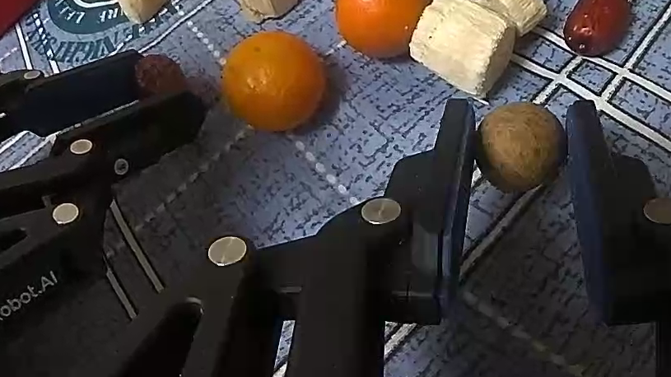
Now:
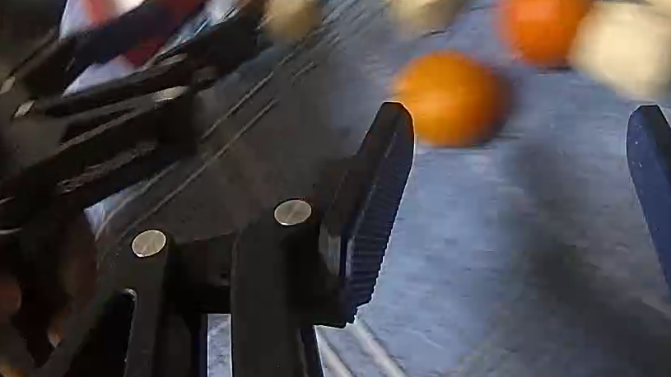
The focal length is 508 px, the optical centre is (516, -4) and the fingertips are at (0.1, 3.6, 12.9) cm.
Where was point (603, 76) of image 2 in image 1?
[430, 69]
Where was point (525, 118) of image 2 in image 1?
[348, 107]
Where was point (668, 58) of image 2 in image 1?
[498, 54]
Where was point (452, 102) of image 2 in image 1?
[271, 77]
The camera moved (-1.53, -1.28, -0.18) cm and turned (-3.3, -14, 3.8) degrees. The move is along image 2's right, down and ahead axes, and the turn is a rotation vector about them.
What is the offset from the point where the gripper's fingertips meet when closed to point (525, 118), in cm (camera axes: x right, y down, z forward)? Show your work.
In image 1: (348, 107)
Lens distortion: too large to triangulate
Estimated depth ≈ 17.0 cm
Right of the camera = (x − centre x) × depth ÷ focal length = (525 − 516) × 17.0 ÷ 508 = 0.3 cm
Down from the camera = (y − centre y) × depth ÷ focal length = (118 − (-4)) × 17.0 ÷ 508 = 4.1 cm
Offset = (right, down, depth) − fingertips = (0.3, 4.1, 17.0) − (0.1, 3.6, 12.9) = (0.2, 0.5, 4.1) cm
Would closing now pinch that exact spot? no
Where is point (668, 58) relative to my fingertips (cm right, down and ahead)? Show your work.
In image 1: (498, 54)
Lens distortion: too large to triangulate
Estimated depth ≈ 14.8 cm
Right of the camera ≈ 4.6 cm
Down from the camera ≈ 1.9 cm
Offset = (right, down, depth) − fingertips = (4.6, 1.9, 14.8) − (0.1, 3.6, 12.9) = (4.5, -1.7, 1.9) cm
Would closing now pinch that exact spot? no
